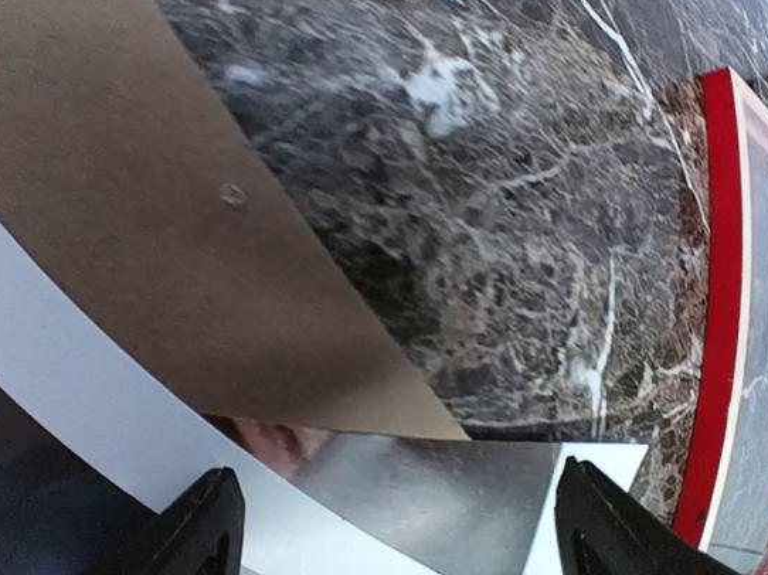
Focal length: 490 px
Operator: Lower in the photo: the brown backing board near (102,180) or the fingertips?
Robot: the fingertips
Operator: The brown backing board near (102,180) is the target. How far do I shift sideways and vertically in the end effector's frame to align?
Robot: left: 0.062 m, up: 0.062 m
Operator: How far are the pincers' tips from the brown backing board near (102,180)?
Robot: about 0.090 m
